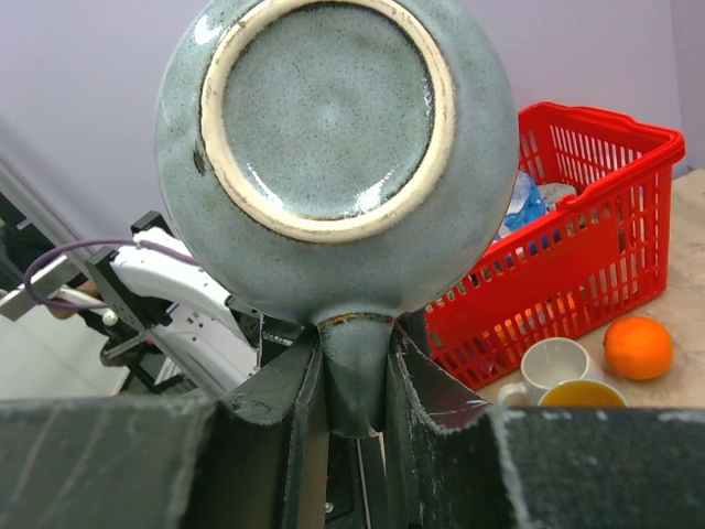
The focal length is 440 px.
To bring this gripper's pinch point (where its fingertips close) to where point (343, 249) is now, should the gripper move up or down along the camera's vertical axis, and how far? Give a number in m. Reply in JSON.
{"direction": "up", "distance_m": 0.022}

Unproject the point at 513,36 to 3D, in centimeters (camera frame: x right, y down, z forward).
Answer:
(24.1, -36.9, 67.6)

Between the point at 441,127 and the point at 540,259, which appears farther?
the point at 540,259

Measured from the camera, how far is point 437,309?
0.532 m

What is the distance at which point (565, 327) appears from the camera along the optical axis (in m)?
0.606

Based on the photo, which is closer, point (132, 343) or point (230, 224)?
point (230, 224)

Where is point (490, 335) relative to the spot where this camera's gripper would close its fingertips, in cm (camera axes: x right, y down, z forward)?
(17.4, 6.8, 42.9)

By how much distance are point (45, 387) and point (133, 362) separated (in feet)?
4.605

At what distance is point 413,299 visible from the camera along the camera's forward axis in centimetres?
10.1

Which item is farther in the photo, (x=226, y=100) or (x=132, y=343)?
(x=132, y=343)

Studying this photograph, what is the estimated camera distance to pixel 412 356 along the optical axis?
0.101 m

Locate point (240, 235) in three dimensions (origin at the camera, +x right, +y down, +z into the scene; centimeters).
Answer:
(-2.5, -0.8, 9.1)

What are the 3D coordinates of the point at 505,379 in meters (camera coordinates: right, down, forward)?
(0.208, 0.157, 0.625)

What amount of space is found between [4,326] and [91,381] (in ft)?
2.002

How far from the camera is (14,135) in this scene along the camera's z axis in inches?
26.29

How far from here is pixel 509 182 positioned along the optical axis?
0.324 feet

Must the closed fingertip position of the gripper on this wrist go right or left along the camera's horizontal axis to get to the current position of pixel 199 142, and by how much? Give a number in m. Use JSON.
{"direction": "left", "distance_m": 0.031}

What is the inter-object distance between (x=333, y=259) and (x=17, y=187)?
81.6cm

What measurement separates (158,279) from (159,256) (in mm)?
25

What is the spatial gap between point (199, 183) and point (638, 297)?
2.189 feet

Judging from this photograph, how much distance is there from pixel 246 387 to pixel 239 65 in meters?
0.063

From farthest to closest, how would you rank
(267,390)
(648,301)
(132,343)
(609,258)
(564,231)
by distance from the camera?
(132,343) > (648,301) > (609,258) > (564,231) > (267,390)

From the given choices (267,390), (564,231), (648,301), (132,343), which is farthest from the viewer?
(132,343)

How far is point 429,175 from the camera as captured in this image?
0.087m

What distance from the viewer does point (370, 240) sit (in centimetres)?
9.0

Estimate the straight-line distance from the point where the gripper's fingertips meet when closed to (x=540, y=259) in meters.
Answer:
0.433

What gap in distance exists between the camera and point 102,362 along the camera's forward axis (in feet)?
5.776
